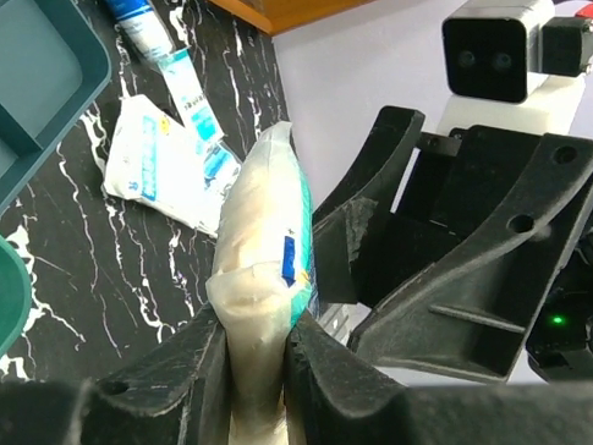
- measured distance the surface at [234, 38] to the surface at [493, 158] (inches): 18.4
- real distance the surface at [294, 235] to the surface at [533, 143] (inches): 5.4
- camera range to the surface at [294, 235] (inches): 5.0
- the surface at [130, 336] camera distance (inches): 15.0
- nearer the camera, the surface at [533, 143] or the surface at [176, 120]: surface at [533, 143]
